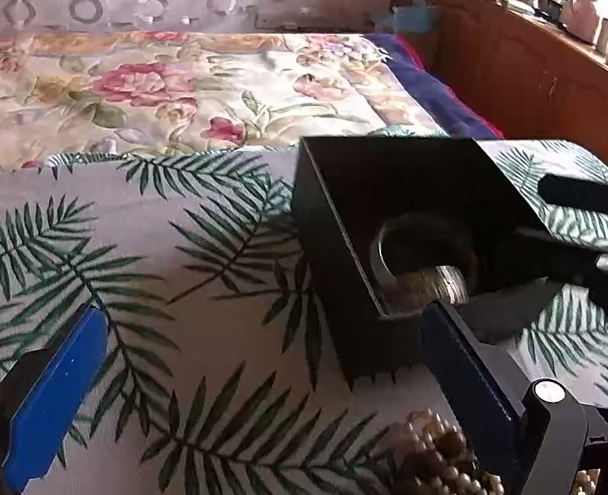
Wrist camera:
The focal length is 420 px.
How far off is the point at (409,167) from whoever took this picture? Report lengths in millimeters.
268 millimeters.
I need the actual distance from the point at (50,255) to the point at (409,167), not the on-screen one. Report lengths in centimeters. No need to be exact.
23 centimeters.
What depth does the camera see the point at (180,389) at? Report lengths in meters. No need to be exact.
0.18 meters.
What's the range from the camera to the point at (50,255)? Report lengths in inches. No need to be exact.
9 inches.
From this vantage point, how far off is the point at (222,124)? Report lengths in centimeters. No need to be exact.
84 centimeters.
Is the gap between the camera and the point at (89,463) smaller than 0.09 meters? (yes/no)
No.
